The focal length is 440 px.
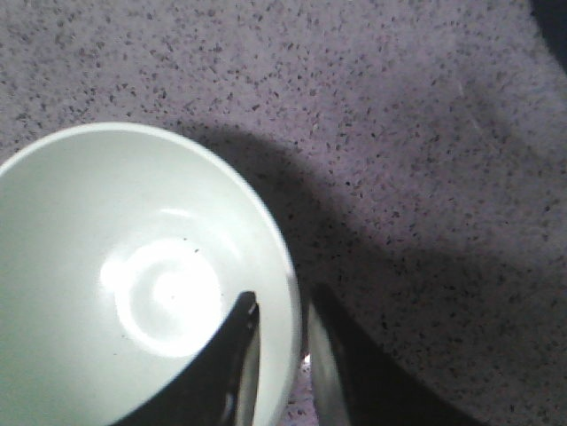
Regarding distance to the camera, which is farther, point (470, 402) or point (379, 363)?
point (470, 402)

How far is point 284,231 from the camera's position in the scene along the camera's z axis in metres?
0.195

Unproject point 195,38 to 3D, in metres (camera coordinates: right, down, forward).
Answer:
(-0.041, -0.078, 0.208)

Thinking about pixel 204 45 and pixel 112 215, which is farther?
pixel 204 45

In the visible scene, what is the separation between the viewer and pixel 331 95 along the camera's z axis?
7.70 inches

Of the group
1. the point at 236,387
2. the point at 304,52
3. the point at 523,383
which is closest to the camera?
the point at 236,387

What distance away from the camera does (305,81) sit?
0.198 meters

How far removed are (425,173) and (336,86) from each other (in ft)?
0.180

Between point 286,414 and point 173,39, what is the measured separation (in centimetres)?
17.8

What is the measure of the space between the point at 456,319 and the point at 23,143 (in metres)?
0.219

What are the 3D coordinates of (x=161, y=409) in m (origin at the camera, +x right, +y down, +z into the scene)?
(-0.018, 0.030, 0.065)

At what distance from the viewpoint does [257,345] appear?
96mm

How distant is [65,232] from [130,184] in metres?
0.034

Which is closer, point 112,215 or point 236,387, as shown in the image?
point 236,387

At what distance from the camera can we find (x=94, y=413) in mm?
173

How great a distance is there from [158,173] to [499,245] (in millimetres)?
139

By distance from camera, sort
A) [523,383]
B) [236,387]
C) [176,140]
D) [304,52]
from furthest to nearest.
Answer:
[304,52], [523,383], [176,140], [236,387]

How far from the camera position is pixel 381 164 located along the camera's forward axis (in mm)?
190

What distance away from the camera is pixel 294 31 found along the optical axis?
0.657ft

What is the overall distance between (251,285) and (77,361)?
0.078 metres

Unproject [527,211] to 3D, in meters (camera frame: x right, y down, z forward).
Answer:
(0.100, 0.004, 0.178)

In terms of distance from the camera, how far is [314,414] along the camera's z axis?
0.186 m

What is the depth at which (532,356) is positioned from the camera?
173 mm
